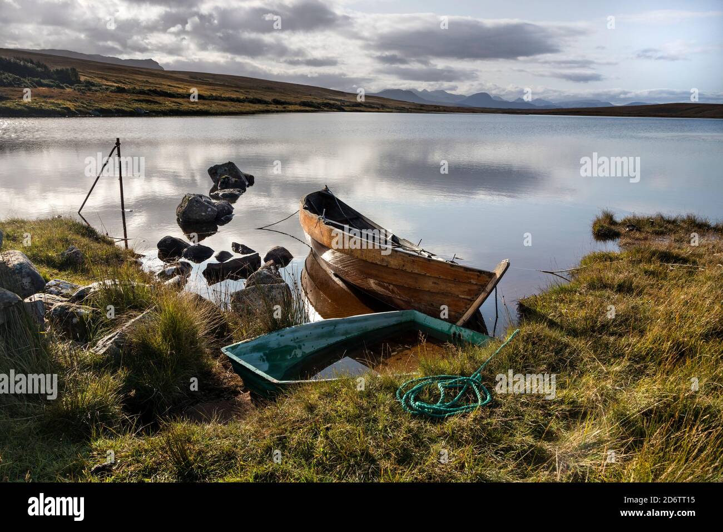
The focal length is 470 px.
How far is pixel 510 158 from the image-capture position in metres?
36.8

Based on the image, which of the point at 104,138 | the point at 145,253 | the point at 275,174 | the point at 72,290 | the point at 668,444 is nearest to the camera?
the point at 668,444

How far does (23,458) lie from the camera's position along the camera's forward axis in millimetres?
3982

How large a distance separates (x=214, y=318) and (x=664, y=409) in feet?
21.4

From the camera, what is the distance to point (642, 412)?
4.35 metres

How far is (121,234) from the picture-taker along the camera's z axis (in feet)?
52.3

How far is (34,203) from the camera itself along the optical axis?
1931 cm

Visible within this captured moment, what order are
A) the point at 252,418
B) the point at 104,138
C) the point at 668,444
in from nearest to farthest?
the point at 668,444 → the point at 252,418 → the point at 104,138

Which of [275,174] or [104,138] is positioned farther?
[104,138]

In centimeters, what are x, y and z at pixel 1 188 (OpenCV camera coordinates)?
(-1666, -359, 2173)

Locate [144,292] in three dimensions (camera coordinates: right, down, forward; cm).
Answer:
(-348, 42, 753)

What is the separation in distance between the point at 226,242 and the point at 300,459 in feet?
42.3

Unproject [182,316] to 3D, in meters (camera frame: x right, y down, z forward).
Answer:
(-2.52, 0.71, 6.61)

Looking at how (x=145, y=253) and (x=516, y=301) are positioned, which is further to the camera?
(x=145, y=253)

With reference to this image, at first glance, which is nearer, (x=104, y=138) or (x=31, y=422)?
(x=31, y=422)

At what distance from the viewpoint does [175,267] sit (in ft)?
39.1

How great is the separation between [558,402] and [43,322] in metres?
6.33

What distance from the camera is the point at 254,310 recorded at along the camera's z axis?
8.19 metres

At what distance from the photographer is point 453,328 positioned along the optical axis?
7391 millimetres

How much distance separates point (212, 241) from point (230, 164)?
37.6 feet

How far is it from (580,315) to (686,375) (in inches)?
92.9

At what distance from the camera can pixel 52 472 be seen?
3879mm

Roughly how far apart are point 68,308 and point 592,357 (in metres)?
7.19
